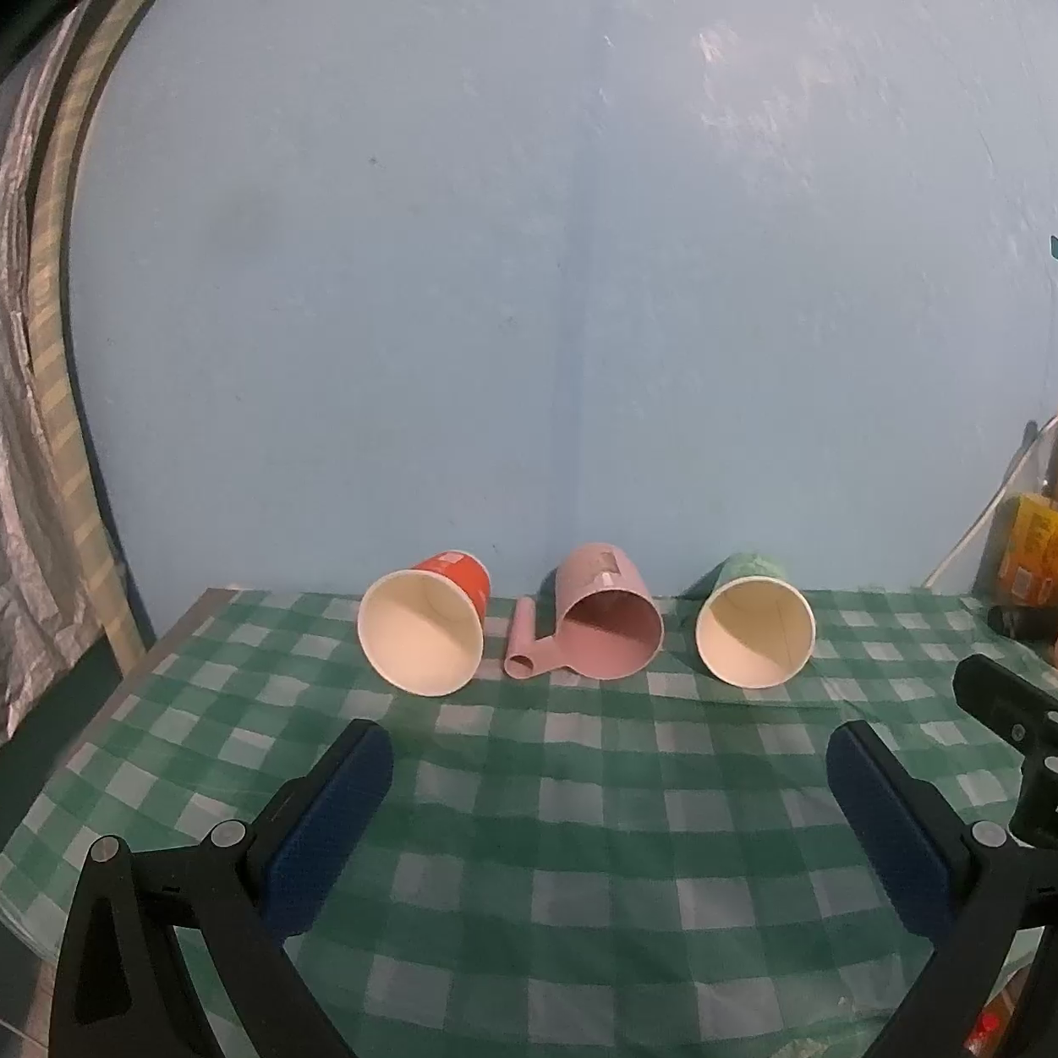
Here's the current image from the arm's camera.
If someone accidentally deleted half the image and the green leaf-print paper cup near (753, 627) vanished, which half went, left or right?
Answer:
right
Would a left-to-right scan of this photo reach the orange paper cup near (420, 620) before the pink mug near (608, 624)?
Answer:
yes
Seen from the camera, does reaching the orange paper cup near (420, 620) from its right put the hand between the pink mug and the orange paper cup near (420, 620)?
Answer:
yes
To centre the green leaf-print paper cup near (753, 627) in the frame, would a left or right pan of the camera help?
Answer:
right
